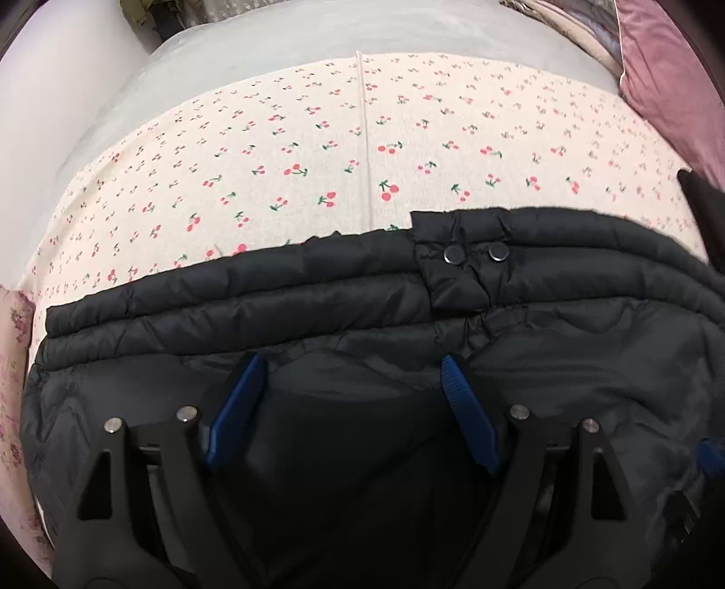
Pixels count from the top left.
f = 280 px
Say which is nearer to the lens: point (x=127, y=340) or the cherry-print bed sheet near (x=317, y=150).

point (x=127, y=340)

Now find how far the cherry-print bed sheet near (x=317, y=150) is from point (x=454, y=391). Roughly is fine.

190 mm

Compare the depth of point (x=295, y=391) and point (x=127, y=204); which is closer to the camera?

point (x=295, y=391)

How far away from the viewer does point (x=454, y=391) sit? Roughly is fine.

93 mm

